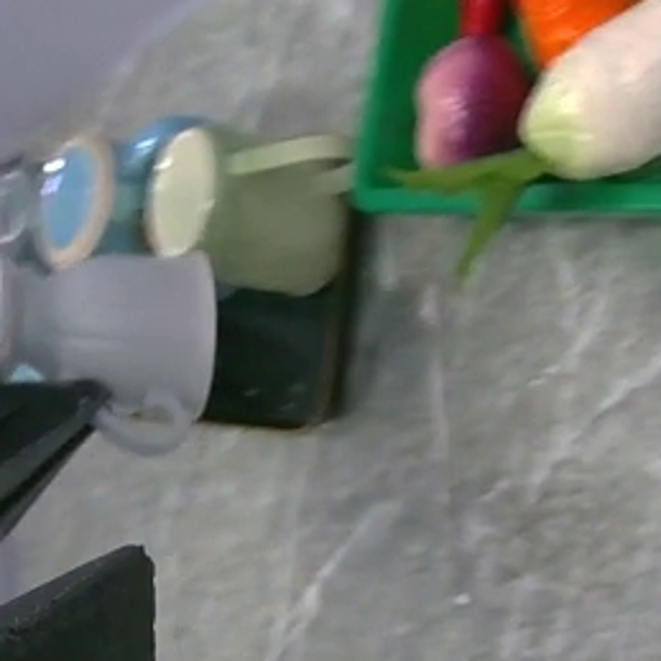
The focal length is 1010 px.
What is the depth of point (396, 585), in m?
0.56
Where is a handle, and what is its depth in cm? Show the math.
Pixel: (139, 435)
Endpoints: (110, 439), (187, 412)
Apparent size = sqrt((187 - 110)^2 + (439 - 412)^2) = 82 px
Physical size ≈ 3.7 cm
Depth = focal length * physical size / apparent size = 1010 * 3.7 / 82 = 45.6 cm
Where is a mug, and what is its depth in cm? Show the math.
Pixel: (236, 197)
Endpoints: (146, 201), (344, 218)
Apparent size = sqrt((344 - 146)^2 + (218 - 201)^2) = 199 px
Physical size ≈ 11.5 cm
Depth = focal length * physical size / apparent size = 1010 * 11.5 / 199 = 58.4 cm
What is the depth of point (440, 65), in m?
0.47
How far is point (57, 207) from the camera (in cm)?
61.0
